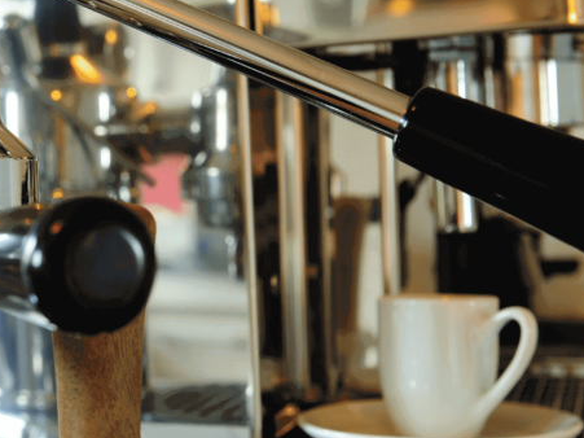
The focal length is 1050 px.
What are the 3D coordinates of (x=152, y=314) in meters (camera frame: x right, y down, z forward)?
(-0.07, 0.04, 0.49)

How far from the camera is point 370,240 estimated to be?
0.63 metres

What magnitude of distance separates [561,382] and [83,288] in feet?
1.79

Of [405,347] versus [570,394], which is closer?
[405,347]

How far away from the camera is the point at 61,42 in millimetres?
495

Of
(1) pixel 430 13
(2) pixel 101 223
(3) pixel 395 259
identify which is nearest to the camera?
(2) pixel 101 223

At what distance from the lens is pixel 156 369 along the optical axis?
50 cm

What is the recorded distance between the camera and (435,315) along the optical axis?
1.68 feet

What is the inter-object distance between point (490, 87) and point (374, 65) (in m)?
0.06

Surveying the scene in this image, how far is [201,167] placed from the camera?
49 centimetres

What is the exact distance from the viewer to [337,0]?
0.48 meters

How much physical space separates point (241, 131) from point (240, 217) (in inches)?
1.5

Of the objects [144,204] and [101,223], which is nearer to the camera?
[101,223]

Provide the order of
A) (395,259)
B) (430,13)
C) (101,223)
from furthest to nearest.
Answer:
1. (395,259)
2. (430,13)
3. (101,223)

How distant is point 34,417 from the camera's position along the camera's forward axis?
508 millimetres

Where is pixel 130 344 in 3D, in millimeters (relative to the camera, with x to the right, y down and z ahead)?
(-53, 41, 343)

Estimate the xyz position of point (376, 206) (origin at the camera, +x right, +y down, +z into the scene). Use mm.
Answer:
(48, -7, 626)

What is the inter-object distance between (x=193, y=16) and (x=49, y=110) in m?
0.22

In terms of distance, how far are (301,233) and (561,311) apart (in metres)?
0.48

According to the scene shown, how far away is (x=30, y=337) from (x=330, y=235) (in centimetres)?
19

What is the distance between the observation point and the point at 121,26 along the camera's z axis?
0.49 meters

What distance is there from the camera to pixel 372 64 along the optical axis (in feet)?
1.84

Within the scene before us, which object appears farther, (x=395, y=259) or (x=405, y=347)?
(x=395, y=259)
